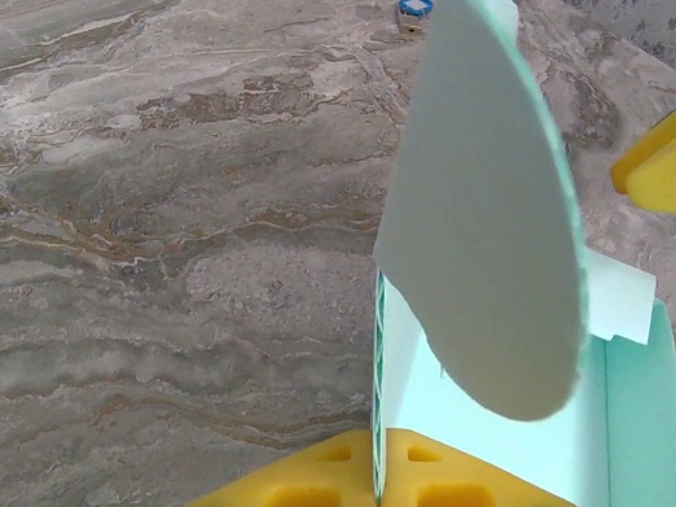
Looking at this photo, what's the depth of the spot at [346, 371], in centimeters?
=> 23.0 cm from the camera.
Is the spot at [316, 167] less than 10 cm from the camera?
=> No
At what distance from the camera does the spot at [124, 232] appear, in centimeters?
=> Roughly 24.9 cm.
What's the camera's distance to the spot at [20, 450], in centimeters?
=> Depth: 18.5 cm.
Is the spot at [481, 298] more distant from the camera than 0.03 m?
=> Yes
